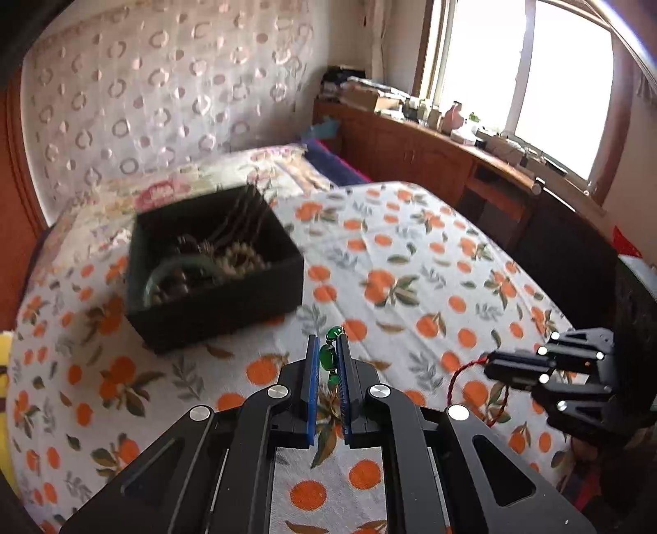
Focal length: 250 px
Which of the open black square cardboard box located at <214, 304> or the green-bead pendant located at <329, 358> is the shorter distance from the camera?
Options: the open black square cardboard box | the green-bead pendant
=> the green-bead pendant
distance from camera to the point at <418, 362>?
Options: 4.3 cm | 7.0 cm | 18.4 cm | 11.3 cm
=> 18.4 cm
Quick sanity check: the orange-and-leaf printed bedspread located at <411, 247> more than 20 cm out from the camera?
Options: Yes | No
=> Yes
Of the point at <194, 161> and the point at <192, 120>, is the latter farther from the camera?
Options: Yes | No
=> No
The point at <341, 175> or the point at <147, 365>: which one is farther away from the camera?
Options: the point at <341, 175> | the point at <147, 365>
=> the point at <341, 175>
